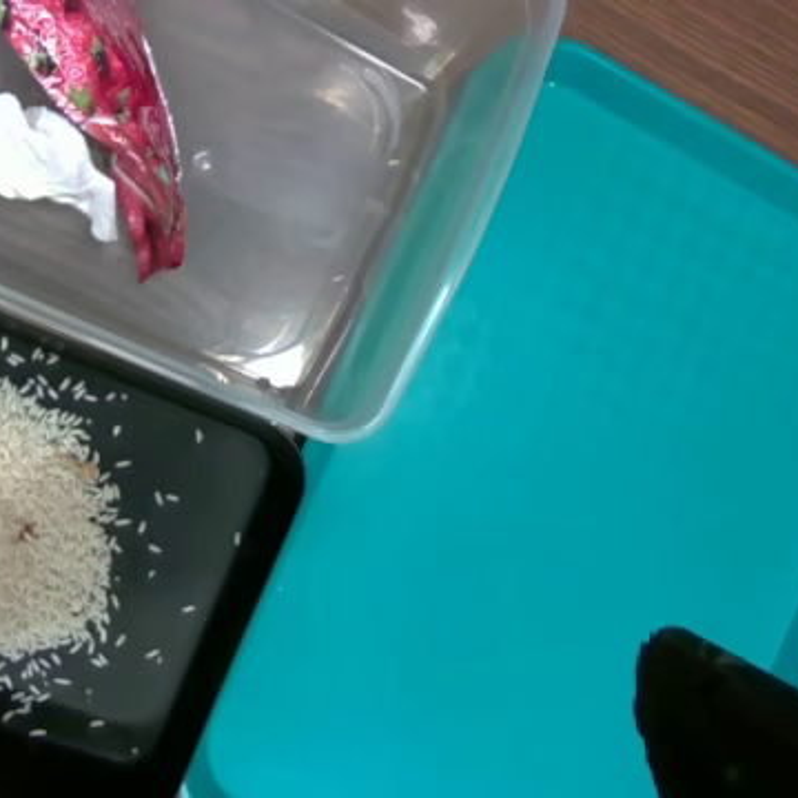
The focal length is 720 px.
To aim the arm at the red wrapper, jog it 3.4 inches to the left and 3.0 inches up.
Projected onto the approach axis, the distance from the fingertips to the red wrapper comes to 9.6 inches.
